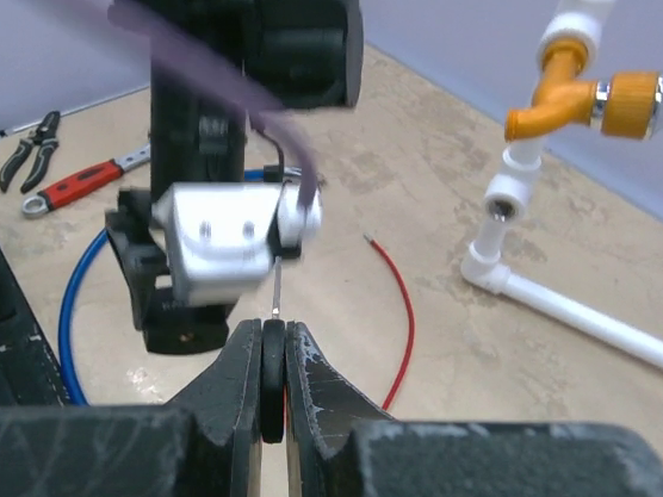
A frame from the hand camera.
I'm trying to tell which is farther from the camera, the spot at pixel (19, 404) or the spot at pixel (451, 331). Answer: The spot at pixel (451, 331).
what depth is the spot at pixel (56, 165) at
I need it in mm. Answer: 671mm.
Tell me how far it is between the spot at pixel (177, 281) and the spot at pixel (451, 331). I need it in mm. Answer: 391mm.
